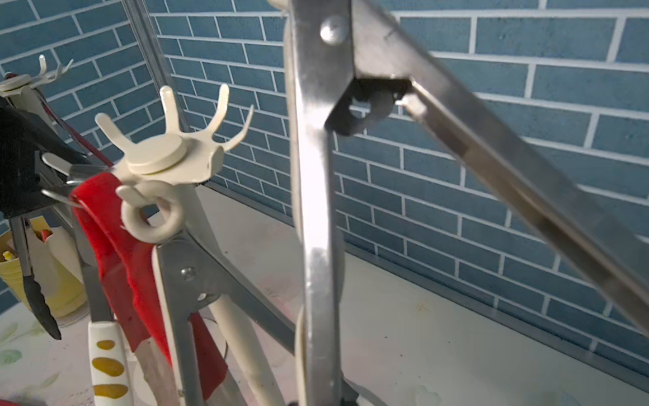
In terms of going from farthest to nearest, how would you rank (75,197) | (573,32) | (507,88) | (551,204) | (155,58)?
(155,58)
(507,88)
(573,32)
(75,197)
(551,204)

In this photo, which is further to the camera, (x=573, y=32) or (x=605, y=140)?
(x=605, y=140)

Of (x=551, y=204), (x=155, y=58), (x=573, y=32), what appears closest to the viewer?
(x=551, y=204)

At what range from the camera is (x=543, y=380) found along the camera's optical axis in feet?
1.599

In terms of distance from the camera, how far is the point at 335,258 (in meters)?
0.087

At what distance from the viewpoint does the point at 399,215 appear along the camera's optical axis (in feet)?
2.054

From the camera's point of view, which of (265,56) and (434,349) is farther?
(265,56)

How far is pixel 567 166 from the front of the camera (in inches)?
16.33

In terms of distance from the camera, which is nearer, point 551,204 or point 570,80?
point 551,204

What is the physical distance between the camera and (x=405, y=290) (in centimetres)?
62.3

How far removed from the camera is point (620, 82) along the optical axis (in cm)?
34.7

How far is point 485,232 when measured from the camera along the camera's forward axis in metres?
0.531

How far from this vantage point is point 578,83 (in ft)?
1.219

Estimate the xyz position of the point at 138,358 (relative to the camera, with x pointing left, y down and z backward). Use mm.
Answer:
(112, 87, -224)

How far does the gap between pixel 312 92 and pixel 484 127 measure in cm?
4.2

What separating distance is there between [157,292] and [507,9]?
401 mm

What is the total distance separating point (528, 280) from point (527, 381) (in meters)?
0.119

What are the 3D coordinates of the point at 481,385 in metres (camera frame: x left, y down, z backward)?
(-0.202, 0.218, -0.493)

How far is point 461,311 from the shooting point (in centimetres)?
57.7

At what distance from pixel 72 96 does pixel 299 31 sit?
84.9cm

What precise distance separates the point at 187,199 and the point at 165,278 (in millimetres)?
33

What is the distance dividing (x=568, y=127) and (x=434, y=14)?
0.598 feet

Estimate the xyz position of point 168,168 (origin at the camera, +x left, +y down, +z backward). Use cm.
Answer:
(7.0, -1.4, -16.6)
